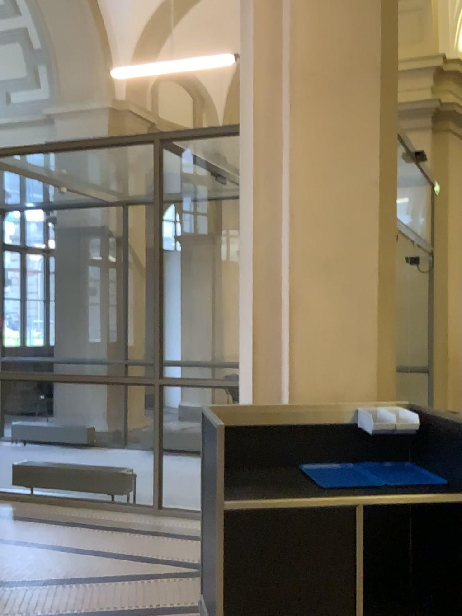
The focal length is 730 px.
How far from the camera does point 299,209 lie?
411 centimetres

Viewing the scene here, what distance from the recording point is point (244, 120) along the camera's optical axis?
4.35m

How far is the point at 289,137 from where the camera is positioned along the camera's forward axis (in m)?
4.15

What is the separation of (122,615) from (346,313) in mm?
2092

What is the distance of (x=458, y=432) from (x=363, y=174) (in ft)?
5.16

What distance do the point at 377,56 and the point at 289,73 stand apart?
0.52m

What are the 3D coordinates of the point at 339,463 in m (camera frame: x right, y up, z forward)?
(0.58, -0.83, 3.85)

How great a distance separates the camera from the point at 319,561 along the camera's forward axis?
10.7 feet

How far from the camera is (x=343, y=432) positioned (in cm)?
396

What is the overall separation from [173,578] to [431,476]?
1.85 metres

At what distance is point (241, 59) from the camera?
172 inches

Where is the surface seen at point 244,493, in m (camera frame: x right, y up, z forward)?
(0.07, -0.91, 3.57)

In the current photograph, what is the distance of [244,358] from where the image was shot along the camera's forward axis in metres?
4.36

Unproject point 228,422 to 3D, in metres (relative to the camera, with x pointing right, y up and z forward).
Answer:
(-0.02, -0.62, 3.95)

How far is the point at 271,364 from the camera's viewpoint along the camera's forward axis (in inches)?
167

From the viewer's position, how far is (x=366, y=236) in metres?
4.15
